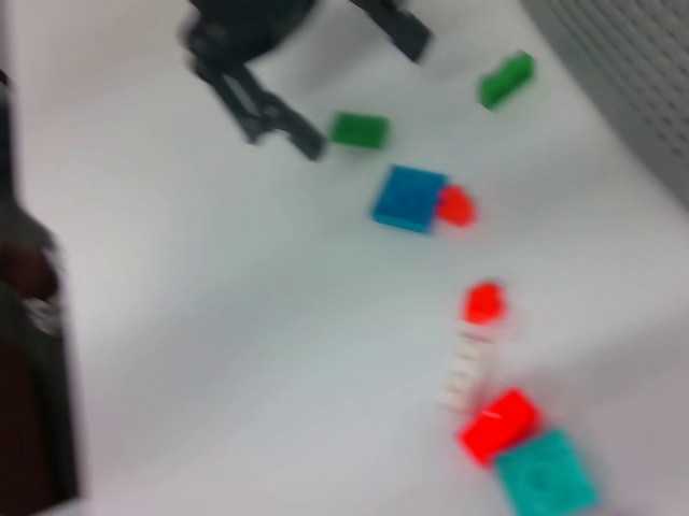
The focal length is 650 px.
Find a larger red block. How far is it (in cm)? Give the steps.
Location: (510, 418)
Opposite edges: (470, 453), (531, 402)
Size in the image = sqrt((531 - 470)^2 + (453 - 402)^2) = 80 px
Actual size ≈ 3.3 cm
Depth = focal length * actual size / size in the image = 650 * 3.3 / 80 = 26.8 cm
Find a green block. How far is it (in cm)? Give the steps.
Location: (352, 129)
Opposite edges: (333, 126), (387, 133)
Size in the image = sqrt((387 - 333)^2 + (133 - 126)^2) = 54 px
Actual size ≈ 3.2 cm
Depth = focal length * actual size / size in the image = 650 * 3.2 / 54 = 38.5 cm
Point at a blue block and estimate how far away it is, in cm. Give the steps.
Location: (407, 199)
Opposite edges: (398, 227), (418, 169)
Size in the image = sqrt((418 - 398)^2 + (227 - 169)^2) = 61 px
Actual size ≈ 3.3 cm
Depth = focal length * actual size / size in the image = 650 * 3.3 / 61 = 35.2 cm
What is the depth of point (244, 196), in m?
0.38
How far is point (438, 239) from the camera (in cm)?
33.1
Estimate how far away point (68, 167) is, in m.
0.42
